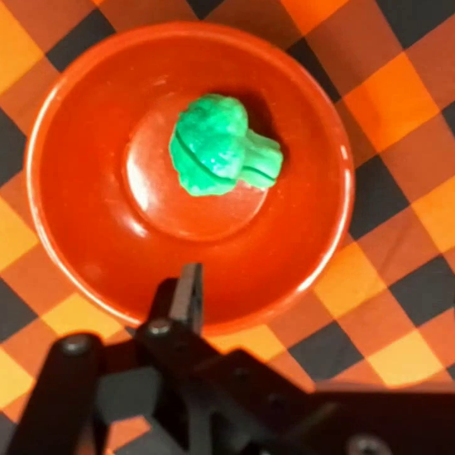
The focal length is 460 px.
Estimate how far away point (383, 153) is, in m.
0.28
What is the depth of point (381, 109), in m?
0.27
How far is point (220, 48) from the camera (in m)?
0.21
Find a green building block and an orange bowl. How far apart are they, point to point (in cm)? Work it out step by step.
Green building block: at (212, 145), depth ≈ 22.4 cm
Orange bowl: at (82, 165), depth ≈ 26.9 cm
Offset across the image ≈ 7.8 cm
Depth offset = 26.9 − 22.4 = 4.5 cm
Total distance = √(offset across the image² + depth offset²) = √(7.8² + 4.5²) = 9.0 cm
